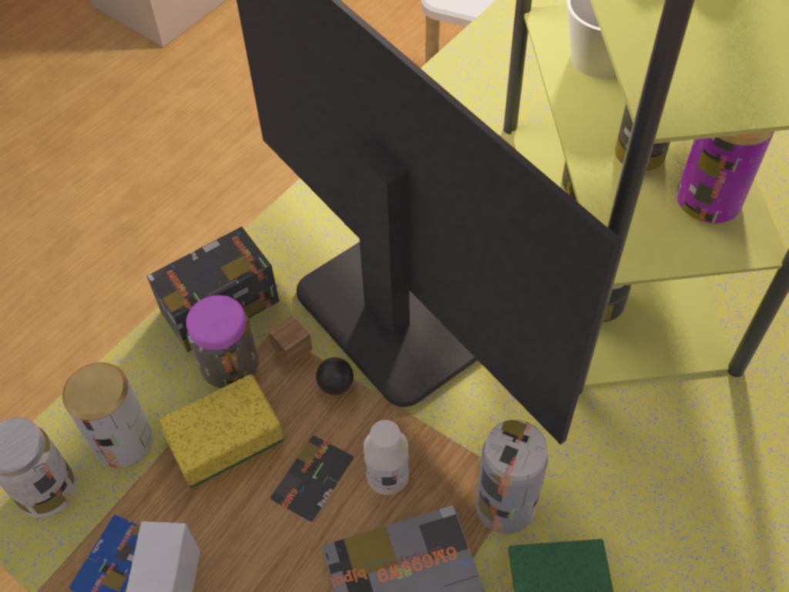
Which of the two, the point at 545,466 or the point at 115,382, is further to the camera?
the point at 115,382

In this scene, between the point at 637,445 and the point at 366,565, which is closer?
the point at 366,565

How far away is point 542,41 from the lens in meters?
1.14

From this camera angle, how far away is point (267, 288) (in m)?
1.15

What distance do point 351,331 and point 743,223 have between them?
44.7 cm

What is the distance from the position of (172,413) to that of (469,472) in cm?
32.7

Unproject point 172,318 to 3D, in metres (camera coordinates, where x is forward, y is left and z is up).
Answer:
(1.101, 0.249, -0.026)

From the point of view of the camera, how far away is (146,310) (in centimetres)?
206.7

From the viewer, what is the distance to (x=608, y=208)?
3.260 ft

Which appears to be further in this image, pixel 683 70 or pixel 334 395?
pixel 334 395

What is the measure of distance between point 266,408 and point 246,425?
29 millimetres

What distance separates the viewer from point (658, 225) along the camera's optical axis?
98.0 centimetres

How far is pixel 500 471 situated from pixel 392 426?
13.0 centimetres

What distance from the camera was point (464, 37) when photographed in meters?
1.44

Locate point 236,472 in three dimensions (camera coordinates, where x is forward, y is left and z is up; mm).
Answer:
(1058, 171, -191)

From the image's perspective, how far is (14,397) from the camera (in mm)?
1955

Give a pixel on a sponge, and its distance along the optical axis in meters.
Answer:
[221,430], 1.042 meters

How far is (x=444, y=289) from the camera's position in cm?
101.1
